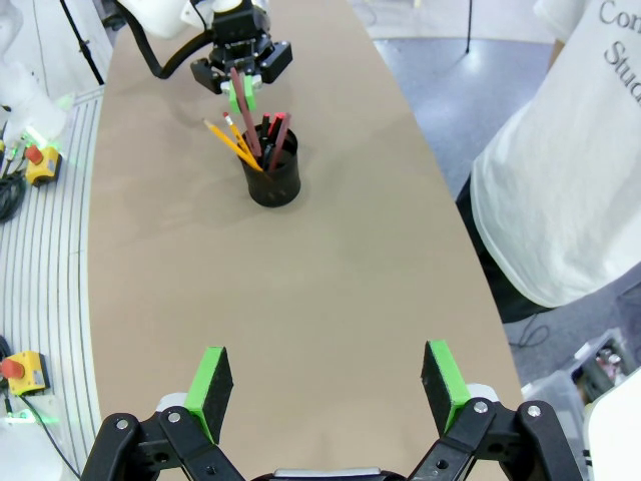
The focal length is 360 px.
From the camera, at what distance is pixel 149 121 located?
0.615 metres

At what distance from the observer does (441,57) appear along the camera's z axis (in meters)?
2.045

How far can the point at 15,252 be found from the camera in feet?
2.144

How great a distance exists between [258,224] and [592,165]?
0.487 metres

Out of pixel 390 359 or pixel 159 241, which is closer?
pixel 390 359

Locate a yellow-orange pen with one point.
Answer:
[225, 139]

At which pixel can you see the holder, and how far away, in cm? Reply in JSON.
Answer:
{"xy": [272, 175], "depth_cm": 47.3}

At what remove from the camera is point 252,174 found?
0.481 meters

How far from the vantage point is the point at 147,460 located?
0.083 metres

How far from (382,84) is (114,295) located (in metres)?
0.603

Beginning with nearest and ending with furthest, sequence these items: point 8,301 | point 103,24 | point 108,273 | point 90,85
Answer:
1. point 108,273
2. point 8,301
3. point 90,85
4. point 103,24

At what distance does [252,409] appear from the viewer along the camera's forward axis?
1.442ft

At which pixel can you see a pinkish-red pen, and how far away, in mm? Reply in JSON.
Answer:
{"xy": [277, 151], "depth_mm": 474}

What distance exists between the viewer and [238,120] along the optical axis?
61.3 centimetres

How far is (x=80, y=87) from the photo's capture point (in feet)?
5.228

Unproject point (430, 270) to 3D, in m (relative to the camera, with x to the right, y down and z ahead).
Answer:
(0.159, 0.031, 0.514)

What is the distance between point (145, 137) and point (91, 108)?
41.4cm

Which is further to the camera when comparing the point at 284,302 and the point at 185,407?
the point at 284,302

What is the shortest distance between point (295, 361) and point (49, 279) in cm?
58.7

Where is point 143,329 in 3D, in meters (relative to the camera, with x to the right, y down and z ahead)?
(-0.256, 0.116, 0.474)
